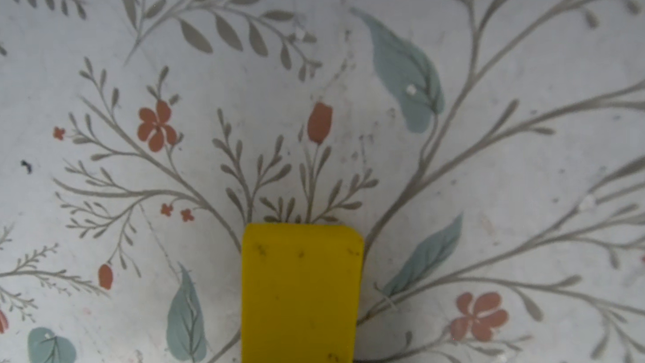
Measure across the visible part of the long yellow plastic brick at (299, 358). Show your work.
Physical span ≈ 2.8 cm
Endpoints: (242, 358), (352, 359)
Apparent span = √((352 − 242)² + (359 − 358)²) = 110 px
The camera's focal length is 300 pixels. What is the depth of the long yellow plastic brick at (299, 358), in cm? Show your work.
Distance from the camera = focal length × physical span ÷ apparent span = 300 × 2.8 ÷ 110 = 7.6 cm
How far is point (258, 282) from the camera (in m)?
0.072
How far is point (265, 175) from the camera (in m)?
0.086
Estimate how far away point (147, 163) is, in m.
0.090
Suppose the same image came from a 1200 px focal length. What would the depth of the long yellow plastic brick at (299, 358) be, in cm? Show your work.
Distance from the camera = focal length × physical span ÷ apparent span = 1200 × 2.8 ÷ 110 = 30.5 cm
